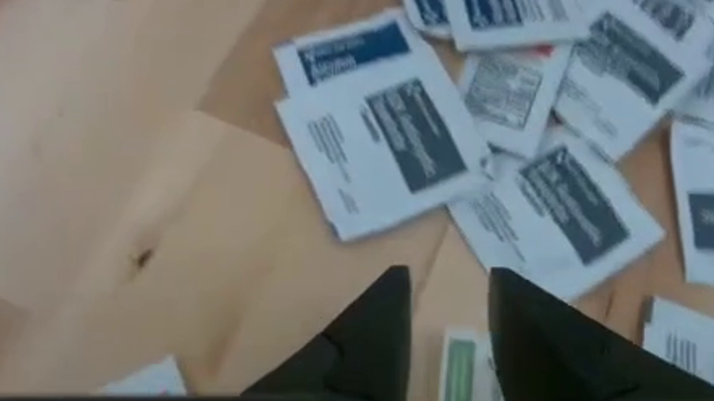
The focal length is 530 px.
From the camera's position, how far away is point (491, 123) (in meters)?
0.173

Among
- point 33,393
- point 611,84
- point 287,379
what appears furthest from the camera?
point 611,84

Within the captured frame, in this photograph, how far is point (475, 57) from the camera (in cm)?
18.4

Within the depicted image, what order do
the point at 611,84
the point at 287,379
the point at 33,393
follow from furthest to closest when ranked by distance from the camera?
the point at 611,84 > the point at 33,393 > the point at 287,379

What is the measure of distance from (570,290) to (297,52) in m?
0.119

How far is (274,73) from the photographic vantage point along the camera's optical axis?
18.0cm

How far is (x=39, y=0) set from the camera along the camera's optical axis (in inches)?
7.46

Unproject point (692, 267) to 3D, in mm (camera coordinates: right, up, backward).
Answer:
(106, -21, -157)

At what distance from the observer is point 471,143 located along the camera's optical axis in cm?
17.0

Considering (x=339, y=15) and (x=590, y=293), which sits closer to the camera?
(x=590, y=293)

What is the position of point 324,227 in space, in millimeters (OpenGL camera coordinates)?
(-9, -8, -161)

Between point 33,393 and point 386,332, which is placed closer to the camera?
point 386,332

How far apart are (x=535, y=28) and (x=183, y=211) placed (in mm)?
135

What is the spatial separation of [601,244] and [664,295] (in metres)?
0.024

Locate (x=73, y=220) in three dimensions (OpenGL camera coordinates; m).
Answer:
(-0.082, -0.006, -0.161)

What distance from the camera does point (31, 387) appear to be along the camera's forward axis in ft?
0.475

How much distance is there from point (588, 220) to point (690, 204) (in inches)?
1.43

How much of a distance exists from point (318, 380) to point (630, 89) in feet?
0.539

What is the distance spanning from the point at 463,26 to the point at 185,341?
138 mm

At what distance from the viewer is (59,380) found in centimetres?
14.5

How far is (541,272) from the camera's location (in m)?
0.156

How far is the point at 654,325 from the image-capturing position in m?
0.149

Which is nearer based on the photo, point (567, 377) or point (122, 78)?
point (567, 377)
